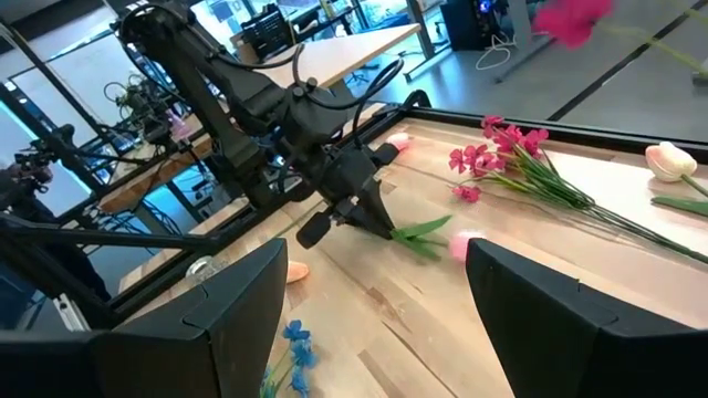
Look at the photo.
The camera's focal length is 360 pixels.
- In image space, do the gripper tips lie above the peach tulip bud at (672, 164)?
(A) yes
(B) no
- B
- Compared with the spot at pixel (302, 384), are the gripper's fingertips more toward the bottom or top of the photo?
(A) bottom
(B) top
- B
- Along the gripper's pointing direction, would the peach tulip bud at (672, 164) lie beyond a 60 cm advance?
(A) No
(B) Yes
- A
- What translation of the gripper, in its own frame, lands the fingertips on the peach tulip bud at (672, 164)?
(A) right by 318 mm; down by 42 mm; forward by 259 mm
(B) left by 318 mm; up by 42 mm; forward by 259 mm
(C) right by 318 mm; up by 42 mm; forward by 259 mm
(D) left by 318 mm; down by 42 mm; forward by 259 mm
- A
